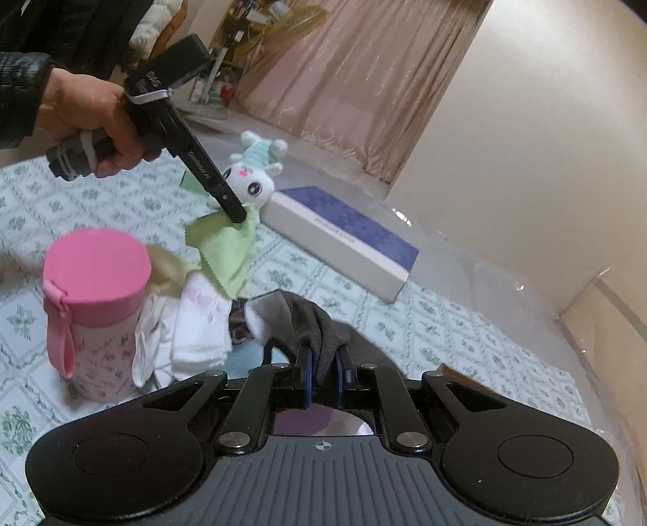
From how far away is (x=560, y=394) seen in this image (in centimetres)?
62.2

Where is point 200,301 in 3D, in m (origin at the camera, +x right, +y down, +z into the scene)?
(-0.128, 0.023, 0.299)

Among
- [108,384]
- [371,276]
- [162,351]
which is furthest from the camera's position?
[371,276]

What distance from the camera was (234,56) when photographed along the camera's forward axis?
1.71 metres

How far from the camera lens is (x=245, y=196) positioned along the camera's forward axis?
1.889 feet

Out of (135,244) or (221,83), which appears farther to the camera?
(221,83)

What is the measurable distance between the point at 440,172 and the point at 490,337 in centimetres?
87.9

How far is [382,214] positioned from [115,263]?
1062 millimetres

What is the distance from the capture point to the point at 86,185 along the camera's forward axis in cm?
44.9

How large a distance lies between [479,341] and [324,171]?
1.04m

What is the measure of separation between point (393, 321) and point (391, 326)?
0.02 metres

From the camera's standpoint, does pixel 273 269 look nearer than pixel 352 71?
Yes

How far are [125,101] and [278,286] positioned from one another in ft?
1.17

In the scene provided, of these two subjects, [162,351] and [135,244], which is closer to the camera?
[135,244]

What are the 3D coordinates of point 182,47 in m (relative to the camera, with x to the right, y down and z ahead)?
(-0.124, -0.205, 0.187)

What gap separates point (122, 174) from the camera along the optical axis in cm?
54.3

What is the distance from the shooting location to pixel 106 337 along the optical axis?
17.9 cm

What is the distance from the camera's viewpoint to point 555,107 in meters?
0.96

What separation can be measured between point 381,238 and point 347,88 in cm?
168.8

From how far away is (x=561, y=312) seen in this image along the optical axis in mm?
1357

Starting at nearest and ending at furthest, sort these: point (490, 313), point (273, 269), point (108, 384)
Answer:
1. point (108, 384)
2. point (273, 269)
3. point (490, 313)

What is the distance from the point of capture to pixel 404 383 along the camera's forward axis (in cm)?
8.9

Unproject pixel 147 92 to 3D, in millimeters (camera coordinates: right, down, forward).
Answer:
(-154, -164, 195)
